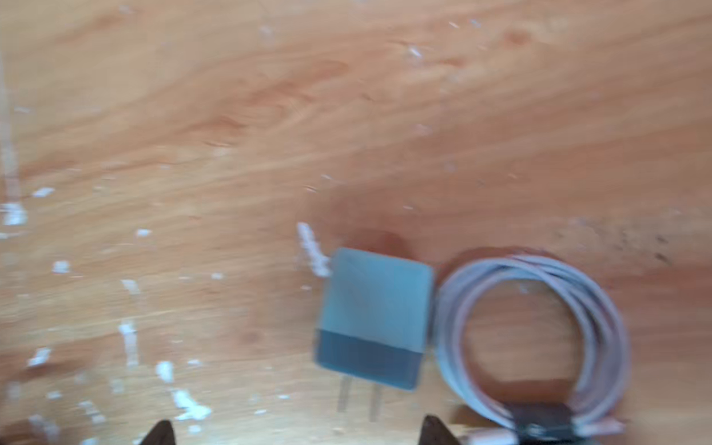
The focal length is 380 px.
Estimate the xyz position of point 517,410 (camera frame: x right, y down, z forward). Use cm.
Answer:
(6.1, 6.8, 16.0)

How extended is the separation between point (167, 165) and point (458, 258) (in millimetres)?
152

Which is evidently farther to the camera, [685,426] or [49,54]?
[49,54]

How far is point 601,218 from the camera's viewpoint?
180mm

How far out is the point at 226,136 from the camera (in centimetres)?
19.4

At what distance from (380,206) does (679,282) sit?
121 mm

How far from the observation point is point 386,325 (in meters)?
0.151

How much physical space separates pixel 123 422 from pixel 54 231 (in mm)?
103

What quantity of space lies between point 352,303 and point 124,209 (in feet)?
0.435

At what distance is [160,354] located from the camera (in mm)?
177

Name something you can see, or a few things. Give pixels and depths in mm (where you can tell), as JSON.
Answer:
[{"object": "coiled cable", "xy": [535, 338]}, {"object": "teal adapter", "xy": [373, 326], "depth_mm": 151}]

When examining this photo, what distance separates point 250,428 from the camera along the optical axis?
0.171 metres

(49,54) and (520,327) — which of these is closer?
(520,327)

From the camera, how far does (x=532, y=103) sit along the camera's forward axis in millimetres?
189

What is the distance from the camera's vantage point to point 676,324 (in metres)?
0.173

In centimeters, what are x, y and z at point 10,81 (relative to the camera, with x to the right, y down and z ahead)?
(-21.3, -8.1, 20.6)

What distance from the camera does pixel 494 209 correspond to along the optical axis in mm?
182
